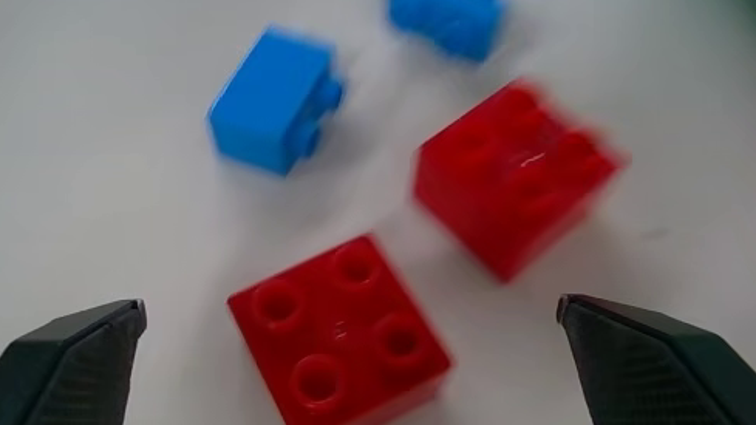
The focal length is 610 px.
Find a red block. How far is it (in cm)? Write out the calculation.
Location: (347, 353)
Edge pixels: (267, 382), (417, 309)
Span in pixels = √((417 − 267)² + (382 − 309)²) = 167 px
Actual span ≈ 3.0 cm
Depth = focal length × actual span / span in pixels = 610 × 3.0 / 167 = 11.0 cm
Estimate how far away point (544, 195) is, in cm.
12.5
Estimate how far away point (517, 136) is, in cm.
13.3
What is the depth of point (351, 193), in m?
0.159
